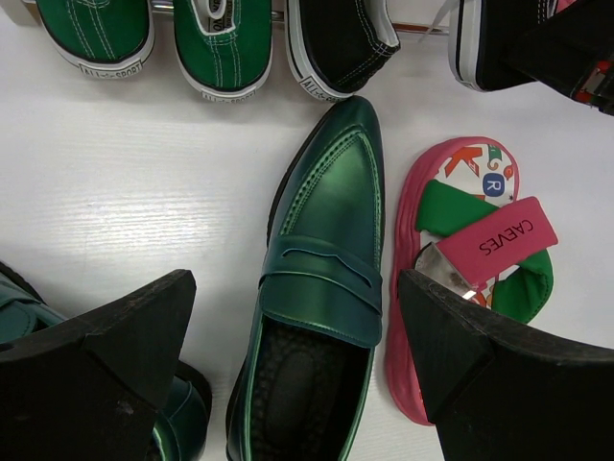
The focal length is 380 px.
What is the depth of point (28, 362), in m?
0.064
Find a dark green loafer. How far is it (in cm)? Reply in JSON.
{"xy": [297, 400], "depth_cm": 27.9}
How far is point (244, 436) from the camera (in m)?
0.217
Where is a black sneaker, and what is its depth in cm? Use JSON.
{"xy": [340, 40], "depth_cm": 24.8}
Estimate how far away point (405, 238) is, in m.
0.323
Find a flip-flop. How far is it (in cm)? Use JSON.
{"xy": [459, 194], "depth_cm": 30.6}
